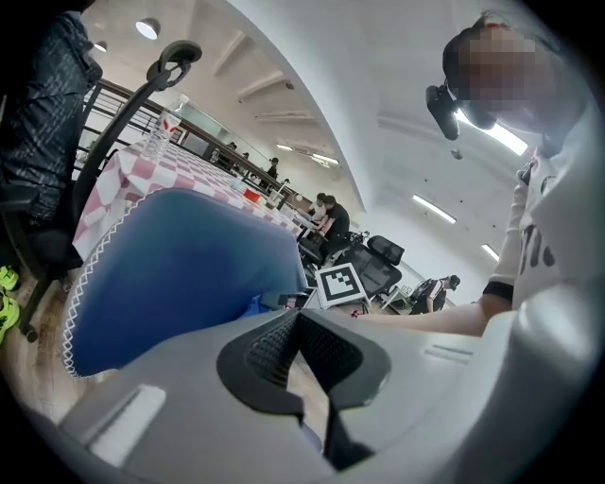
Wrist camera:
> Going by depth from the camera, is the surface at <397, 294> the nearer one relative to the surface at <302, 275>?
No.
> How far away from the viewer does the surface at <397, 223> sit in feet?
Approx. 13.1 feet.
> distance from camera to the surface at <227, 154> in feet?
Approx. 4.2 feet.
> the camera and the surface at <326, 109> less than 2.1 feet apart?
No.
